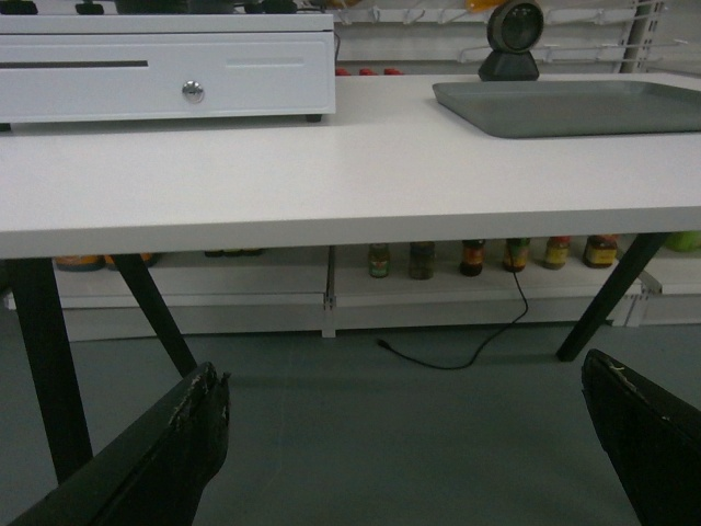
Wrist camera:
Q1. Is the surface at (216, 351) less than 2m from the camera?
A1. Yes

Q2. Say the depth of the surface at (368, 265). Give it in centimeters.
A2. ~131.7cm

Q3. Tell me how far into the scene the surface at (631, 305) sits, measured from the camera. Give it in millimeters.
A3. ~1323mm

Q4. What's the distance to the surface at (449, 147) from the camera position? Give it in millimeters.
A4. ~444mm

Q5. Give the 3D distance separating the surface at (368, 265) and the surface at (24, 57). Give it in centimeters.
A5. ~96.6cm

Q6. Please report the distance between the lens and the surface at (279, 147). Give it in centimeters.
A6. ~43.3cm

